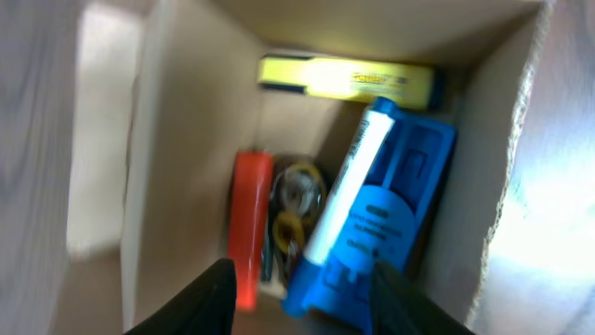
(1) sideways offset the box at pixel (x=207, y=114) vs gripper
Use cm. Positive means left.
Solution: 4.9
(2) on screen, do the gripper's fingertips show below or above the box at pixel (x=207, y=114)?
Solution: below
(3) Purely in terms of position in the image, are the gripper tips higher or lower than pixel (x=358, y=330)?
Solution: higher
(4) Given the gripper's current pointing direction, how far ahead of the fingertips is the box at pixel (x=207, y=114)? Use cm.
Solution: 8.9
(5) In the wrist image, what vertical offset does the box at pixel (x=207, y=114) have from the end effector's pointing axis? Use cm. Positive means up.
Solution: 2.6
